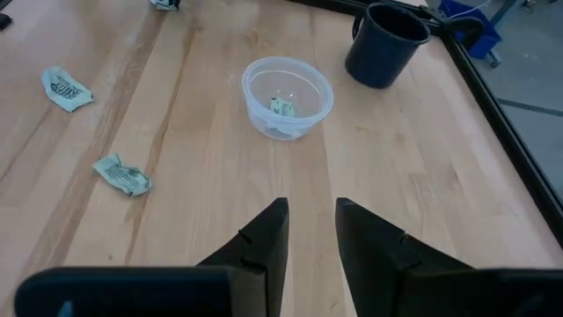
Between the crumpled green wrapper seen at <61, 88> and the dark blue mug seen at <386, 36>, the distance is 39.6 cm.
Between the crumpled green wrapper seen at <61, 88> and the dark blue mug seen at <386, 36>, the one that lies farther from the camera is the dark blue mug.
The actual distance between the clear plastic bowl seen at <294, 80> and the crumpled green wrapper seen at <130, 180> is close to 21.6 cm.
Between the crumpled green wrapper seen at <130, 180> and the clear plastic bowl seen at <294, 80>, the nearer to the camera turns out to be the crumpled green wrapper.
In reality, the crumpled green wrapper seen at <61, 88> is 3.3 cm wide.
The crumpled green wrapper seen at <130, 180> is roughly 2.1 cm across.
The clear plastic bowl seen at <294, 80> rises 5.2 cm from the table.
